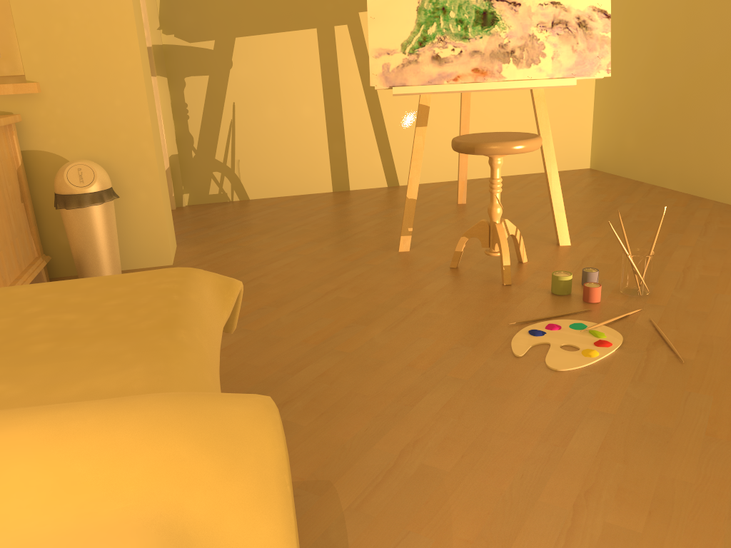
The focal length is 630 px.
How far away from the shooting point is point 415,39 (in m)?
2.78

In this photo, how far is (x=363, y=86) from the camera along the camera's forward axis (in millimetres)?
4278

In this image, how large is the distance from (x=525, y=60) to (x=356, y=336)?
1524 mm

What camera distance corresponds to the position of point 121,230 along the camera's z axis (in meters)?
2.85

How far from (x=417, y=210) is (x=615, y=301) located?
1.68m

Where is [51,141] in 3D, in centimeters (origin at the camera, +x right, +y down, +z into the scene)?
(-133, -56, 268)

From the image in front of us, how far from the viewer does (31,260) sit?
264 centimetres

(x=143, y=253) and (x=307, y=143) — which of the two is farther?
(x=307, y=143)

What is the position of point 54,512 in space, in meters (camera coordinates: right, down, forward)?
(-0.32, 0.24, 0.64)

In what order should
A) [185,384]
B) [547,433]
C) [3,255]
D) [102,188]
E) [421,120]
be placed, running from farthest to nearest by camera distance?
[421,120], [102,188], [3,255], [547,433], [185,384]

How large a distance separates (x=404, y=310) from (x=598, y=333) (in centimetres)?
66

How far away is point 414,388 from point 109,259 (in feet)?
5.07

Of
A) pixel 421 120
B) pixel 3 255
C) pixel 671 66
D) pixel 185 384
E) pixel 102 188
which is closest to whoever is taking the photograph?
pixel 185 384

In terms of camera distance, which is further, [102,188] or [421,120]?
[421,120]

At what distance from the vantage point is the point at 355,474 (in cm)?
138

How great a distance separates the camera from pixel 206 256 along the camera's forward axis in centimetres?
306

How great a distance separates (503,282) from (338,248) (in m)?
0.92

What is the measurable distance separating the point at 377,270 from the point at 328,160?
1.85m

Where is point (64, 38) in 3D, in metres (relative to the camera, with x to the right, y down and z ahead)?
(-1.23, -0.96, 2.58)

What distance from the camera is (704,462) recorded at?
4.46 feet

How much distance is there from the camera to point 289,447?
149cm

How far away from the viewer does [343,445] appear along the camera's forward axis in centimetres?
148

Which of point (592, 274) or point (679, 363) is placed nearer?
point (679, 363)
